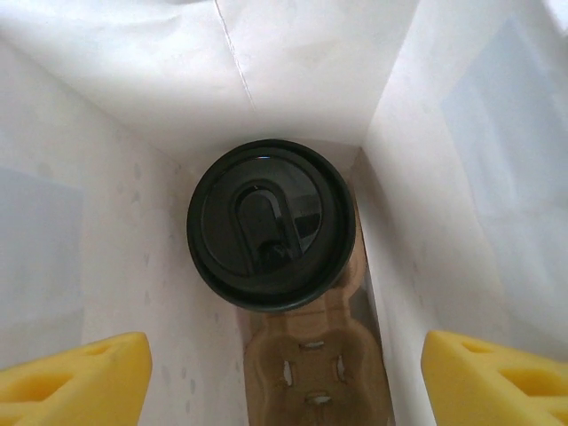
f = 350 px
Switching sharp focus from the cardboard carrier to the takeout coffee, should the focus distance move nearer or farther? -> Nearer
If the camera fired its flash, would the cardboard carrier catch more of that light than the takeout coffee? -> No
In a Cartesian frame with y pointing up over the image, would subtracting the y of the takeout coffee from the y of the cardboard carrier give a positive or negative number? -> Negative
